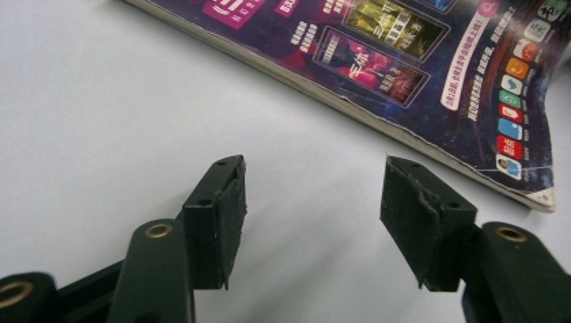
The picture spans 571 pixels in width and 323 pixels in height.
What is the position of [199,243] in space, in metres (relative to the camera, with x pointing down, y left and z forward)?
(0.018, 0.019, 0.064)

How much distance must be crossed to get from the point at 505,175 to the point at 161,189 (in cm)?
15.7

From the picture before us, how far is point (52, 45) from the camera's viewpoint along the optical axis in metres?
0.14

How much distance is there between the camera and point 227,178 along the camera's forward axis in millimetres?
76

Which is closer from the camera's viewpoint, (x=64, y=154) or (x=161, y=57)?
(x=64, y=154)

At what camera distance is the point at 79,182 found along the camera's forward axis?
0.360 ft

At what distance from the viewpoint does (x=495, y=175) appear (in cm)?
14.0

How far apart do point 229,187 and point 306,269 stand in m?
0.05

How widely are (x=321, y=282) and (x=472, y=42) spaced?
18.3 cm

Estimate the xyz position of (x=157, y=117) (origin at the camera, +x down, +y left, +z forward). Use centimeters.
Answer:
(-2.0, 5.8, 13.1)

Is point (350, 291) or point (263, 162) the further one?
point (263, 162)

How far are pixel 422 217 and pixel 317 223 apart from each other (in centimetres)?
5.2

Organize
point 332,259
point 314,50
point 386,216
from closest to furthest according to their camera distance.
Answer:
point 386,216
point 332,259
point 314,50

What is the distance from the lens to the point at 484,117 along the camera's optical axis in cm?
16.1

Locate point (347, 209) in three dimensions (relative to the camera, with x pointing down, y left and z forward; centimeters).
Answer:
(2.0, -2.6, 12.3)

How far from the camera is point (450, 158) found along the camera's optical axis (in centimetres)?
14.0

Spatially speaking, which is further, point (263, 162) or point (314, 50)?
point (314, 50)

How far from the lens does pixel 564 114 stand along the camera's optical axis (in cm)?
18.6

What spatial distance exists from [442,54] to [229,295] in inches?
7.21

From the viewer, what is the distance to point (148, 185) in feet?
0.37

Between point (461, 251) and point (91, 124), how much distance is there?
0.457 feet

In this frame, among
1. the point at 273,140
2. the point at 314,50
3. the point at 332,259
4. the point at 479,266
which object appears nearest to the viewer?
the point at 479,266

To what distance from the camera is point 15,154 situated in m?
0.11
